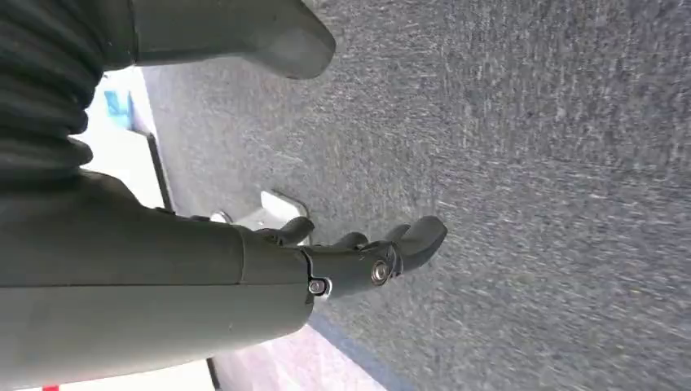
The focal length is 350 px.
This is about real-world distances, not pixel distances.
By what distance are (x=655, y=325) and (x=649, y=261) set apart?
0.339ft

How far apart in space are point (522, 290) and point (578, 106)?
13.59 inches

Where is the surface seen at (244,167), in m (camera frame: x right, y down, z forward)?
(-0.430, -0.128, 1.486)

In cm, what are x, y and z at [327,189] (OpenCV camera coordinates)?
(-5.5, -2.6, 106.7)

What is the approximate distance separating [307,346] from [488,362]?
0.956 meters

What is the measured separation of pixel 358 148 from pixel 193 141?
1328 millimetres

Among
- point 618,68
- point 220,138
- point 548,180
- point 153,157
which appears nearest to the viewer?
point 618,68

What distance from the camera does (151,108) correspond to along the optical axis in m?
2.406

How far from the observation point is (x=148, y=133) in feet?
8.865

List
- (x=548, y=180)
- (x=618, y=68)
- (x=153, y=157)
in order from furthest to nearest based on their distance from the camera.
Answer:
1. (x=153, y=157)
2. (x=548, y=180)
3. (x=618, y=68)

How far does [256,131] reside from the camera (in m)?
1.313

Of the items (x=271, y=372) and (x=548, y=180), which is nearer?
(x=548, y=180)

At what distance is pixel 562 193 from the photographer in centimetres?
56.3

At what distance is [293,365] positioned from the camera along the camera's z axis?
177.6 cm

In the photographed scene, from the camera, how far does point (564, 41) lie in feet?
1.651

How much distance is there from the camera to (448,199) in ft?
2.424

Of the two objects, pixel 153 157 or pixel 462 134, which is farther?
pixel 153 157

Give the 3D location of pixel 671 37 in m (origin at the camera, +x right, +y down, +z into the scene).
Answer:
(0.389, -0.193, 0.420)

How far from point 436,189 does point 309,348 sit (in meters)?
1.093

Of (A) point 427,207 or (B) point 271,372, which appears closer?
(A) point 427,207

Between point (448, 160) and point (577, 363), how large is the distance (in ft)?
1.433

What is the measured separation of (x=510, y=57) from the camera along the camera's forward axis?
0.566 m

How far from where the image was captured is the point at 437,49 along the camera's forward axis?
660 mm
